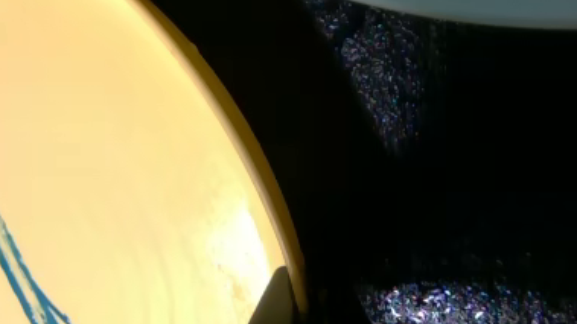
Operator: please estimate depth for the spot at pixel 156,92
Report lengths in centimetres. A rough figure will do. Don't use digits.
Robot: ten centimetres
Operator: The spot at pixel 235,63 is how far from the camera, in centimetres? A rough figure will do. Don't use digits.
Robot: nine centimetres
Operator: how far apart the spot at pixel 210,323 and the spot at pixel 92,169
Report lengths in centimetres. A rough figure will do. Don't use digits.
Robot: four centimetres
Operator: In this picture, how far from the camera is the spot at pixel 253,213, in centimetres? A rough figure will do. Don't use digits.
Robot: ten centimetres
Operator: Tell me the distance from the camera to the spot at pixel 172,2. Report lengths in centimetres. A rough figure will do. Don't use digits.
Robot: nine centimetres
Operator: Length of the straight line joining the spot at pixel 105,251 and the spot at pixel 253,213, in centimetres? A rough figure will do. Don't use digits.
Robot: four centimetres
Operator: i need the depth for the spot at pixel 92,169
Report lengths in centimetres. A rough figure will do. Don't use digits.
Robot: eleven centimetres
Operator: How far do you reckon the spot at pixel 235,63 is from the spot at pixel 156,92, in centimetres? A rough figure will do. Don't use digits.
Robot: two centimetres
